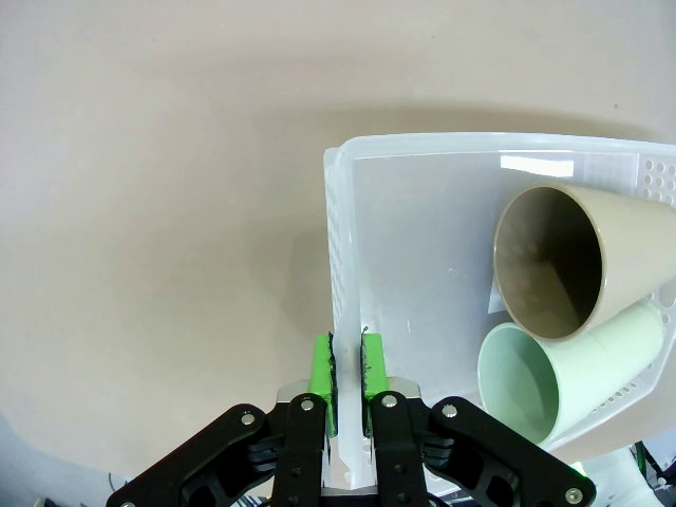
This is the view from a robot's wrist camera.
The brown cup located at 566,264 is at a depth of 222 millimeters.
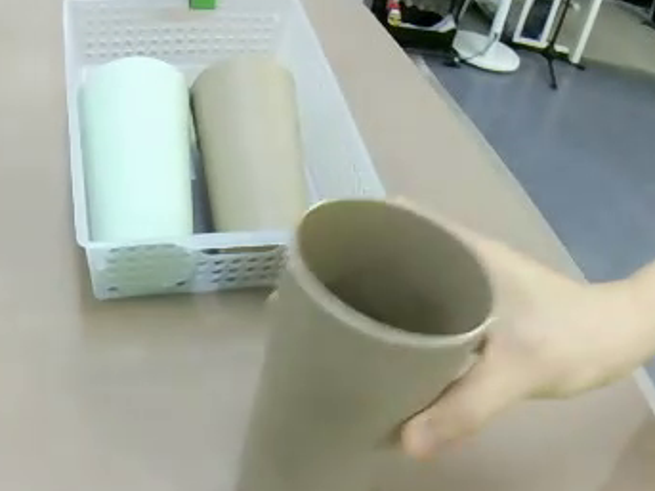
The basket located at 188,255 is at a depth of 433 millimeters.
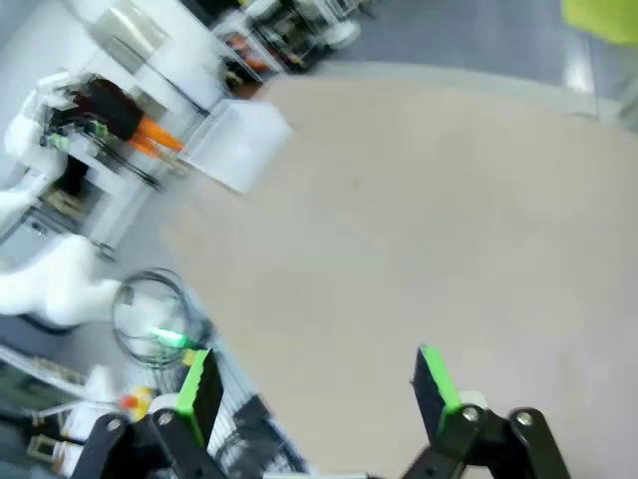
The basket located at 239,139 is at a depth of 953 millimeters.
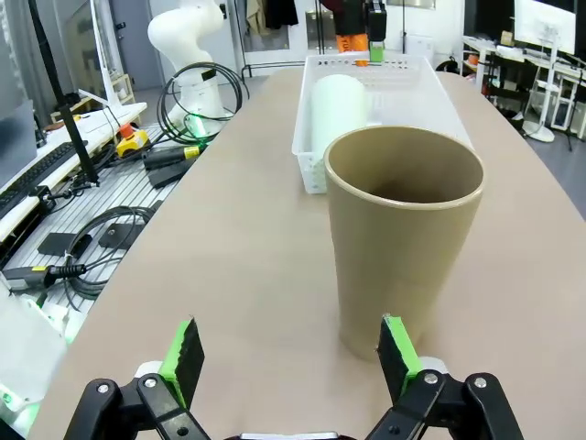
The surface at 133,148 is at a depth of 861 millimeters.
